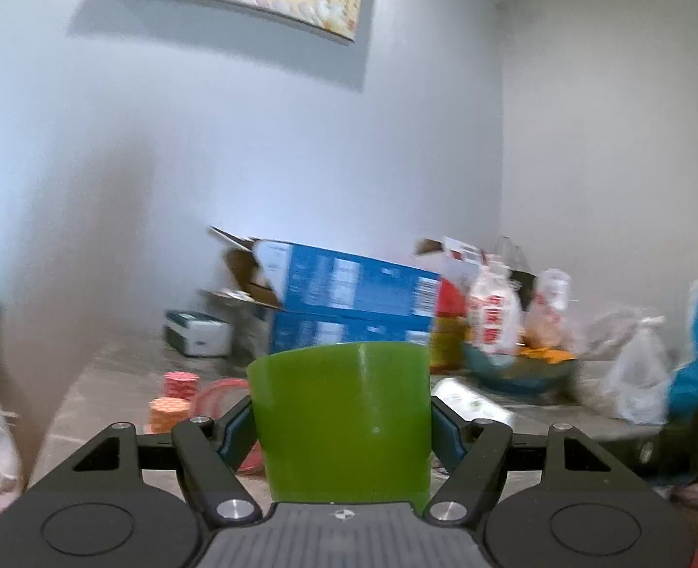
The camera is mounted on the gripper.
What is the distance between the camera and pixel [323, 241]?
About 83.7 centimeters from the camera.
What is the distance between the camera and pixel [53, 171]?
About 51.7 centimeters from the camera.
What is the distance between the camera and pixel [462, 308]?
About 75.2 centimeters from the camera.
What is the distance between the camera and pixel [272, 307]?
About 51.6 centimeters from the camera.
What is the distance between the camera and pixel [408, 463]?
About 10.9 centimeters from the camera.
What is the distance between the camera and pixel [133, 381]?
About 38.7 centimeters from the camera.
